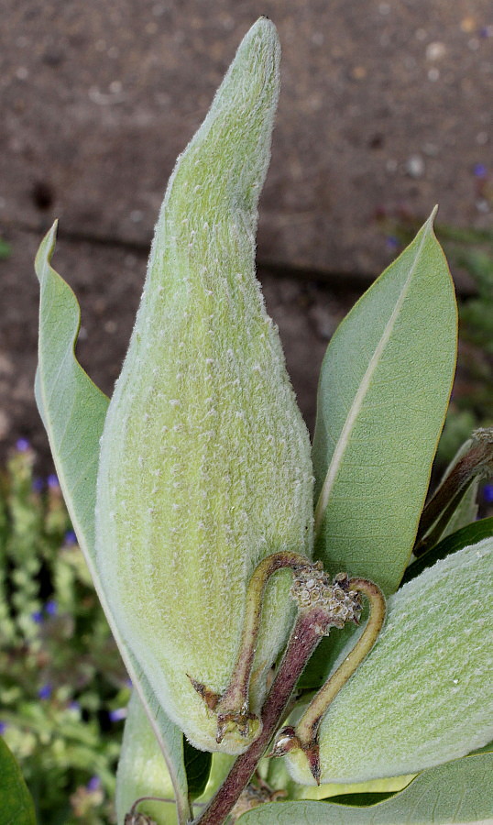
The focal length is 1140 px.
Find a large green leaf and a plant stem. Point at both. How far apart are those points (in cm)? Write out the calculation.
Large green leaf: pixel (385, 413), depth: about 17.5 cm
Plant stem: pixel (347, 665), depth: about 15.9 cm
Difference across the image: about 3.6 cm
Depth difference = 17.5 - 15.9 = 1.6 cm
Total distance = sqrt(difference across the image^2 + depth difference^2) = sqrt(3.6^2 + 1.6^2) = 3.9 cm
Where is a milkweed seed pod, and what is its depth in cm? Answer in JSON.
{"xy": [206, 425], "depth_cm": 15.2}
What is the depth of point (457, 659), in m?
0.154
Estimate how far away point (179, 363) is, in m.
0.152
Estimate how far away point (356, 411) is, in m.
0.176
